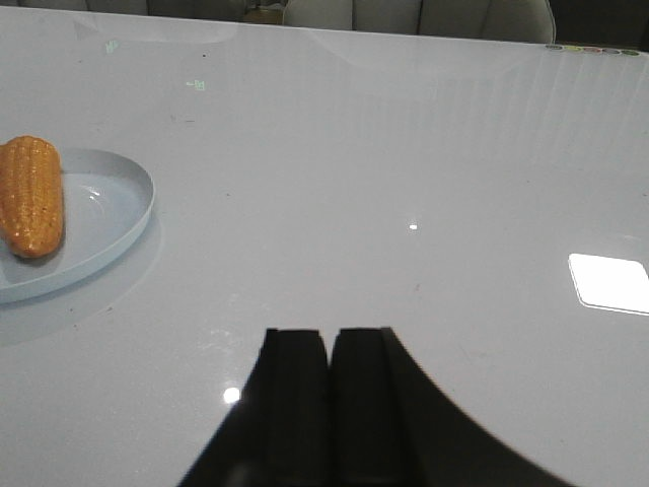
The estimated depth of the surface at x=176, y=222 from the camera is 39.7 cm.
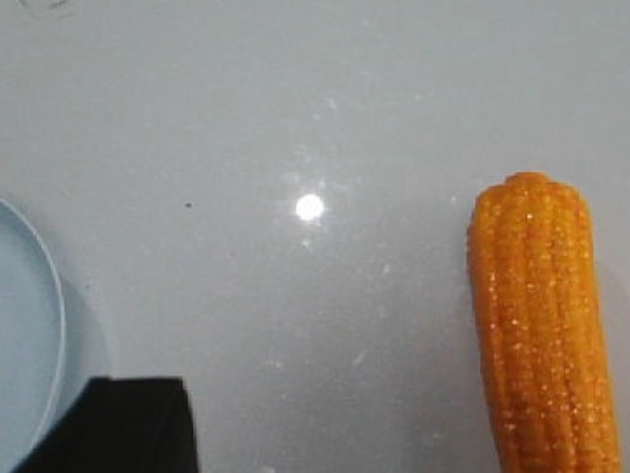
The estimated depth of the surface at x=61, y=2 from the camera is 47.6 cm.
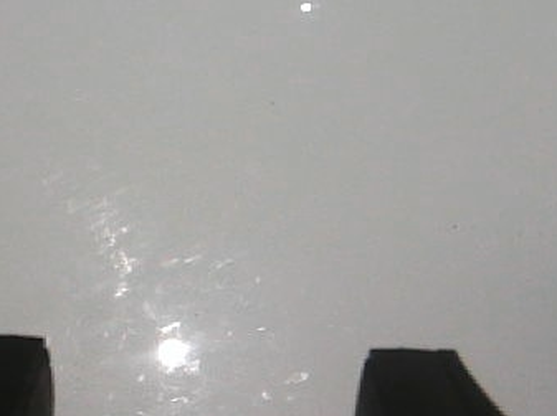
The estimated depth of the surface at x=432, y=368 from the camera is 10.8 cm.
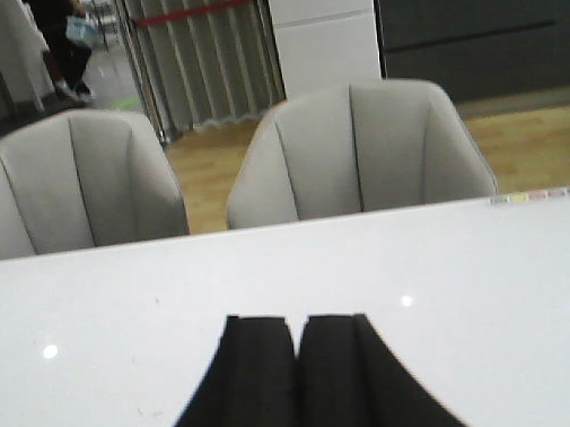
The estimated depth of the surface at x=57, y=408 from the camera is 64.1 cm.
